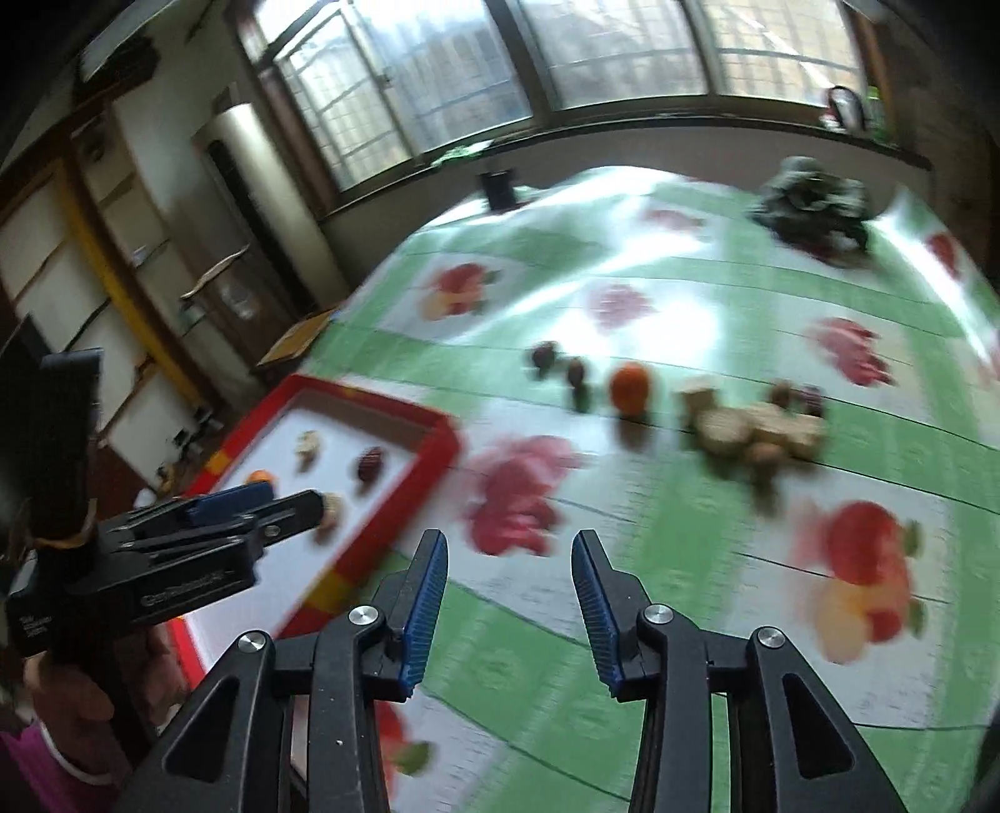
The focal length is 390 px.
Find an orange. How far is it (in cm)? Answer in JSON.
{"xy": [630, 385], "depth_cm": 22.3}
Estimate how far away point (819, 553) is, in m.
0.141
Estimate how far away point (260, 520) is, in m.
0.149
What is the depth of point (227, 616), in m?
0.223
